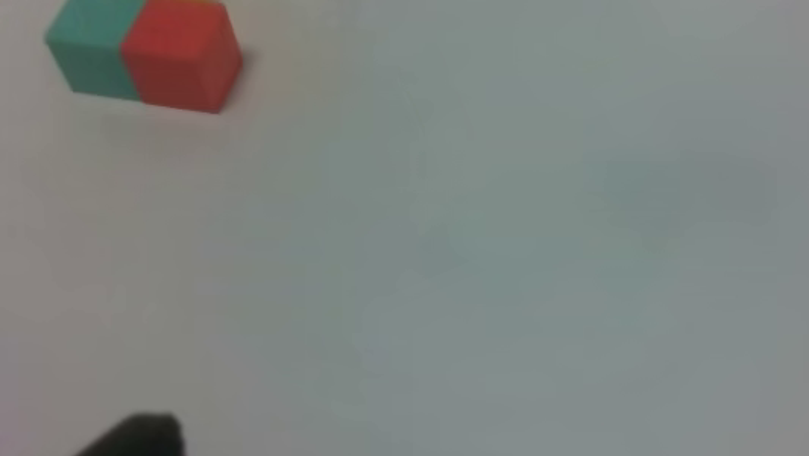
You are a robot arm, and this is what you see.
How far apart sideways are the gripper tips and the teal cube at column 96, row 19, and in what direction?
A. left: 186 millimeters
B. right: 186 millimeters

A

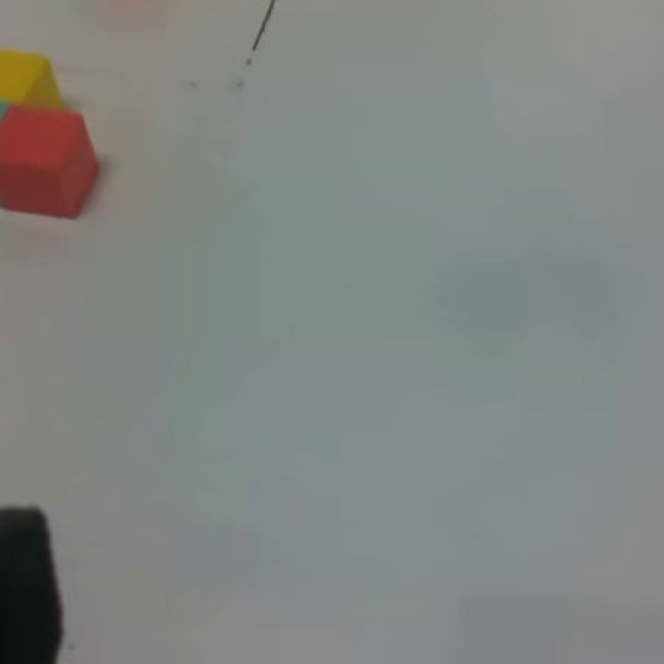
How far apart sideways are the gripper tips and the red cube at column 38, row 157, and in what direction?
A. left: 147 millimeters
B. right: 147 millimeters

A

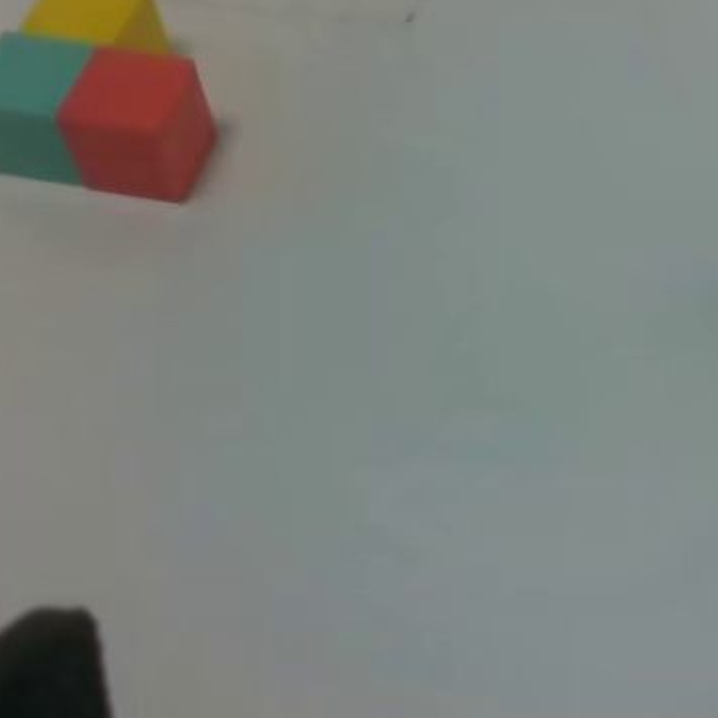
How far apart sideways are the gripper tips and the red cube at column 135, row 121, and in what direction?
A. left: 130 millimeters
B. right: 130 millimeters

A

